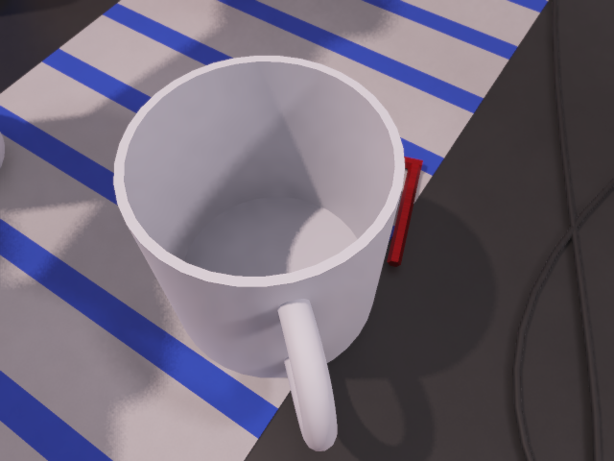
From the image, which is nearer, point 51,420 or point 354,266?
point 354,266

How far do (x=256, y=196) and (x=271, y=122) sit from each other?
5.1 centimetres

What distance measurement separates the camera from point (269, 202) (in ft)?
0.843

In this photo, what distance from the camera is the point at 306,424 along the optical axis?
0.489 feet

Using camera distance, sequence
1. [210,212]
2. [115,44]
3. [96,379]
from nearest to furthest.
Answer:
1. [96,379]
2. [210,212]
3. [115,44]

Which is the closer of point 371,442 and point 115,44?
point 371,442

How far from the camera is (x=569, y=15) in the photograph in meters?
0.333

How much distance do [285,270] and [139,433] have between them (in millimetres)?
87

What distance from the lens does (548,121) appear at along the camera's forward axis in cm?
28.9

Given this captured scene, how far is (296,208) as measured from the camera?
255mm

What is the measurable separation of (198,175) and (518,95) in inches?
7.33

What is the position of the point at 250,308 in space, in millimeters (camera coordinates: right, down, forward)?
(-16, 23, 157)

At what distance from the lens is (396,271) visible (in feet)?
0.799

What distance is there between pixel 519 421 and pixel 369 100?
0.133m

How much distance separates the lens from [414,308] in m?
0.234

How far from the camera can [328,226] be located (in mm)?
250

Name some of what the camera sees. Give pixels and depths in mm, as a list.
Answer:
- mug (266, 209): 255 mm

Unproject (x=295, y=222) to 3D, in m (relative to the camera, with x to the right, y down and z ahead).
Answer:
(-0.006, -0.004, 0.251)
